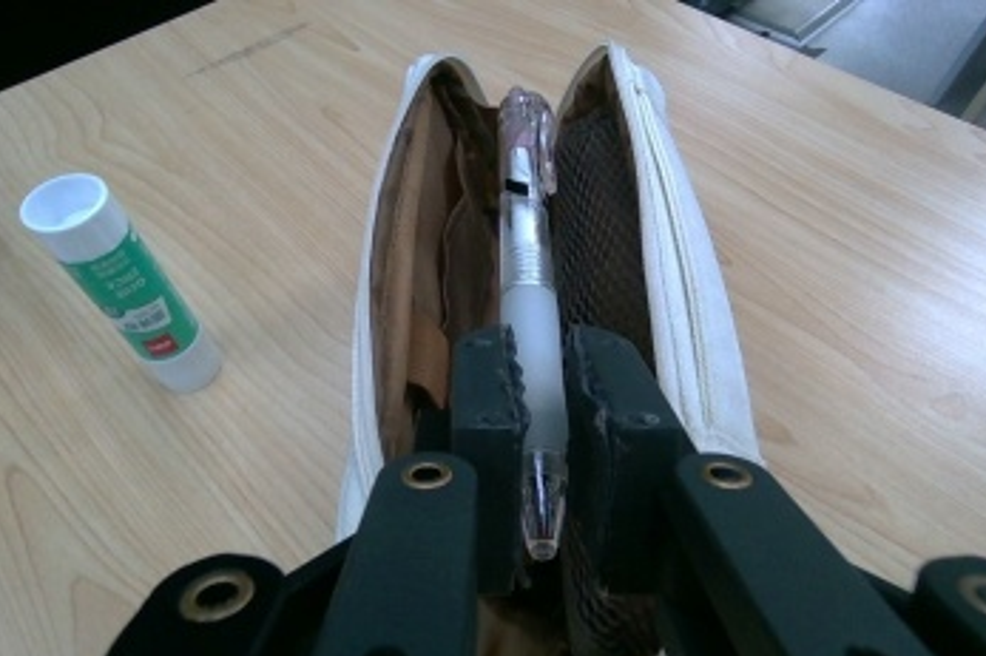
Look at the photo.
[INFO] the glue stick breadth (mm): 23
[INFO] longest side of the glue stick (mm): 94
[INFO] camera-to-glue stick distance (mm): 183
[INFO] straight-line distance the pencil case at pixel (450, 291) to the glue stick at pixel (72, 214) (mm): 115
